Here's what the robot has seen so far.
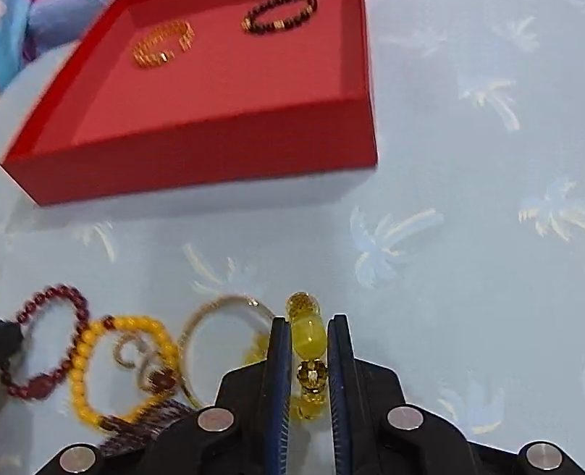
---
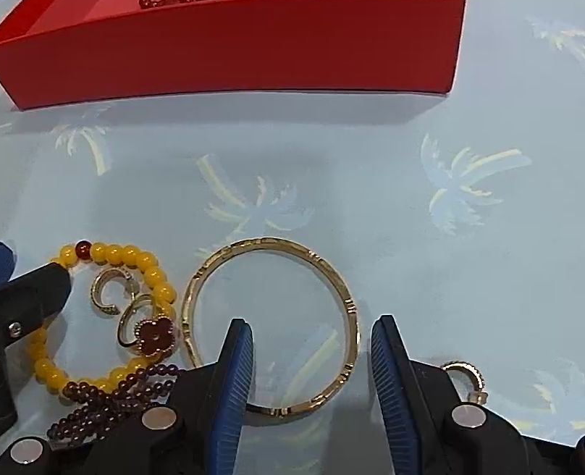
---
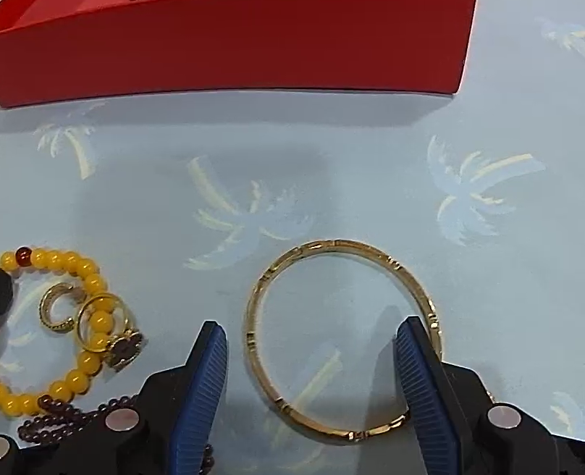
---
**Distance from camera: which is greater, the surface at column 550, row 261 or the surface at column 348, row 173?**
The surface at column 348, row 173, it's more distant.

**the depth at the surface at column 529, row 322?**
Looks like 12.0 cm.

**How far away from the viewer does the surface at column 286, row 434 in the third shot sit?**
It's about 11.4 cm away.

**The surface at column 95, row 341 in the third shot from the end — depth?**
The surface at column 95, row 341 in the third shot from the end sits about 21.6 cm away.

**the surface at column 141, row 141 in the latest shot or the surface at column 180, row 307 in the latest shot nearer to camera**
The surface at column 180, row 307 in the latest shot is in front.

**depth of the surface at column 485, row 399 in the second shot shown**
That's 11.8 cm.

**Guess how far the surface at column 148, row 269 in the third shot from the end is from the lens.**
Around 23.4 cm.

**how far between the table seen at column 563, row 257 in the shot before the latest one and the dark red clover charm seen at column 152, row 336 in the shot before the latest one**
Straight line: 14.2 cm.

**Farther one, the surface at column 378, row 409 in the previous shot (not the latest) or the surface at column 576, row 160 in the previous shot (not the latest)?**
The surface at column 576, row 160 in the previous shot (not the latest).

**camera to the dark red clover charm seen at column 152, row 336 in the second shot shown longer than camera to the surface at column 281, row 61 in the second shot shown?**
no

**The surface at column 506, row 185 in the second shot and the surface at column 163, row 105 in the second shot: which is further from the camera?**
The surface at column 163, row 105 in the second shot is further.

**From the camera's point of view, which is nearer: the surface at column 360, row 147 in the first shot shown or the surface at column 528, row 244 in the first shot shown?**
I'd say the surface at column 528, row 244 in the first shot shown.

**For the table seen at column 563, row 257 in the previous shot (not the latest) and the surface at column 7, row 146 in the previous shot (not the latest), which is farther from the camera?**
I think the surface at column 7, row 146 in the previous shot (not the latest).

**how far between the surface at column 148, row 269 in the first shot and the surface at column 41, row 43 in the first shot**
Straight line: 48.2 cm.

